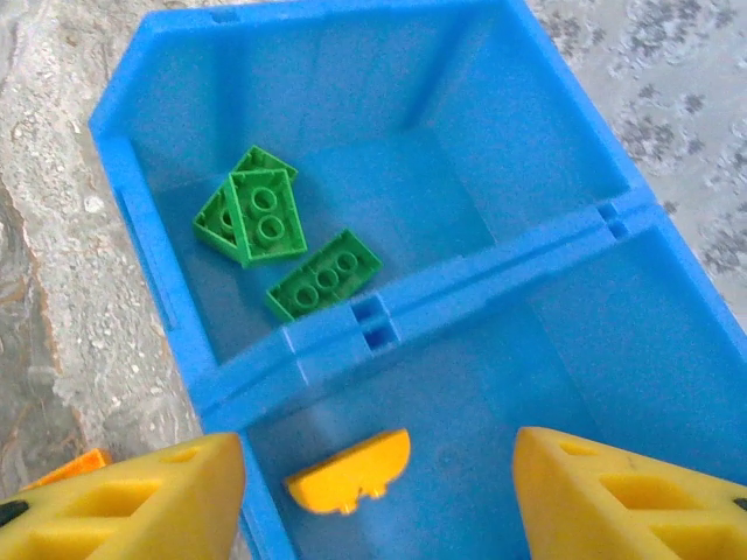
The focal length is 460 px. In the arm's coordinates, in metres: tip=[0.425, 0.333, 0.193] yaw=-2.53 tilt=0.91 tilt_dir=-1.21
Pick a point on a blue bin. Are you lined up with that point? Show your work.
Blue bin: pixel (350, 340)
Going straight down, the gripper lands at: (282, 475)
Error right in the picture: about 0.007 m
Error up in the picture: about 0.041 m
Picture right, in the arm's axes = (cos(yaw), sin(yaw)) = (cos(-2.53), sin(-2.53)) = (-0.819, -0.574)
Picture up, in the arm's axes = (-sin(yaw), cos(yaw)) = (0.574, -0.819)
Move = error right * picture right + error up * picture up = 0.007 * (-0.819, -0.574) + 0.041 * (0.574, -0.819) = (0.018, -0.038) m
New position = tip + move = (0.425, 0.333) + (0.018, -0.038) = (0.443, 0.295) m
Distance to move = sqrt(0.018^2 + (-0.038)^2) = 0.042 m
Lined up (within 0.02 m)? 0.042 >= 0.02, so no
